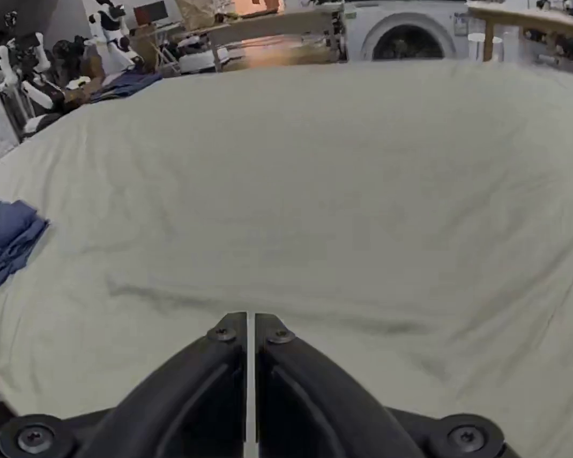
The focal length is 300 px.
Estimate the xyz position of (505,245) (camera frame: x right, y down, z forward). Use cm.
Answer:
(23.5, 2.6, 27.7)

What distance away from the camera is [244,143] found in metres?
0.52

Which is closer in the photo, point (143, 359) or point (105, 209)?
point (143, 359)

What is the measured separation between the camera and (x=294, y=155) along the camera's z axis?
46.6cm

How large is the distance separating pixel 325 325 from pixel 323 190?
7.46 inches

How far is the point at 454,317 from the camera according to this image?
0.23 metres

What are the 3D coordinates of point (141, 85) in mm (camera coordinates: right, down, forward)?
(-568, -556, 1014)

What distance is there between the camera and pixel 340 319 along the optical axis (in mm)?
254

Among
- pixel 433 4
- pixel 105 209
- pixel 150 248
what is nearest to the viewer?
pixel 150 248

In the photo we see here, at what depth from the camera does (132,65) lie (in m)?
3.10

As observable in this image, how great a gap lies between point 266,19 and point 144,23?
170.87 inches

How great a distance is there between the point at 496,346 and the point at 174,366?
249 millimetres

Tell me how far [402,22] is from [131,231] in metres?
1.37

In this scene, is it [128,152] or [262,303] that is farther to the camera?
[128,152]

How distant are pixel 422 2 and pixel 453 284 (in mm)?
1326

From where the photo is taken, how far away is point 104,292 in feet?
0.96

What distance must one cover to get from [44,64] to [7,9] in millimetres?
3097

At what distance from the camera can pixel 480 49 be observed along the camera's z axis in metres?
1.09

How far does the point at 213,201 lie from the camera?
40.0 centimetres

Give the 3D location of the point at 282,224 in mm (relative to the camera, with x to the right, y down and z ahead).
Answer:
(-5, -5, 349)

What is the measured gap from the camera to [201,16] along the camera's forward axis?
4.415ft

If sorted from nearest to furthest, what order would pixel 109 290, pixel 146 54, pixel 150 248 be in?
pixel 109 290
pixel 150 248
pixel 146 54
